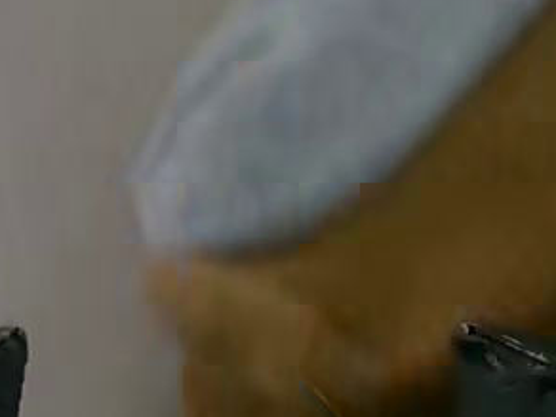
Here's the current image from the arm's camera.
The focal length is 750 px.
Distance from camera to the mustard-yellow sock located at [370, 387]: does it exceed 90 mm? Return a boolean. True
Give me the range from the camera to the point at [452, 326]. Roughly 11.6 cm from the viewpoint.
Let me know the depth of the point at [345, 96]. Roughly 16.4 cm from the viewpoint.
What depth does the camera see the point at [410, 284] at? I'd estimate 12.4 cm.
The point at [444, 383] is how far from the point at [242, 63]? About 10.2 cm.
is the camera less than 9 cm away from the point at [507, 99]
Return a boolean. False
